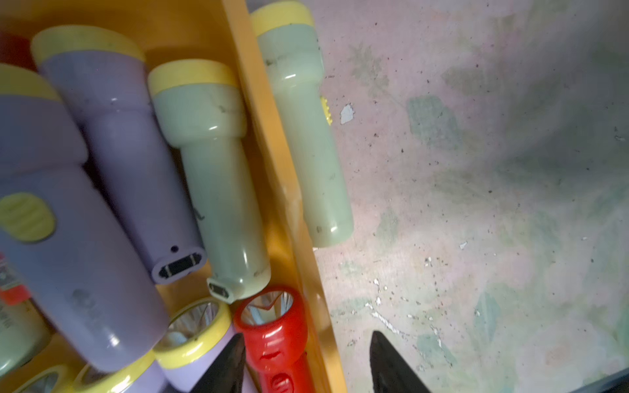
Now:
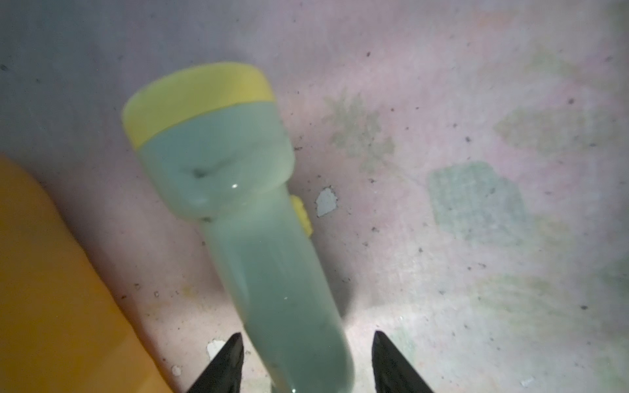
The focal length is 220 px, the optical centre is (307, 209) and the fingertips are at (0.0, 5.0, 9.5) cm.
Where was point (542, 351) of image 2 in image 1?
[470, 222]
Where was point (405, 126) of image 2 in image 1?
[395, 69]
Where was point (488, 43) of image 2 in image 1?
[437, 27]
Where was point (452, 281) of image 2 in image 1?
[420, 173]
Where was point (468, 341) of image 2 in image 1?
[429, 216]
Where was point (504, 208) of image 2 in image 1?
[447, 125]
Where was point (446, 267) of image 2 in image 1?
[417, 163]
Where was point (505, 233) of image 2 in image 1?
[448, 141]
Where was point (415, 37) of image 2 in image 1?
[401, 18]
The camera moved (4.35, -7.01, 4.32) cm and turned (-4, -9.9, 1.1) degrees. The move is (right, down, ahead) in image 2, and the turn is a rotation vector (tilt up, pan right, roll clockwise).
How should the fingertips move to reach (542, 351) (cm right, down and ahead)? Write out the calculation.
Match in image 1: (470, 222)
Lens distortion: small
Corrected for the turn = (470, 222) rotated by (4, 9.9, -1.1) degrees = (538, 203)
Disparity in y = 203 − 351 = -148 px
Pixels from centre = 203 − 209 = -6 px
Depth = (focal length × move down − pixels from centre × move ahead) ÷ disparity = (220 × (-7.01) − (-6) × 4.32) ÷ (-148) = (-1542.2 − (-25.92)) ÷ (-148) = -1516.28 ÷ (-148) = 10.2 cm
Right of the camera ≈ 10.9 cm
Down from the camera ≈ 6.1 cm
Offset = (right, down, depth) − fingertips = (10.9, 6.1, 10.2) − (0.0, 5.0, 9.5) = (10.9, 1.1, 0.7) cm
If I closed now, would that point be between the fingertips? no
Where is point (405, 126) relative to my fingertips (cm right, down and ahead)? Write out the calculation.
Match in image 1: (395, 69)
Lens distortion: small, but non-square pixels can throw off triangulation
Depth ≈ 8.9 cm
Right of the camera ≈ 4.0 cm
Down from the camera ≈ -3.2 cm
Offset = (right, down, depth) − fingertips = (4.0, -3.2, 8.9) − (0.0, 5.0, 9.5) = (4.0, -8.2, -0.6) cm
If I closed now, would that point be between the fingertips? no
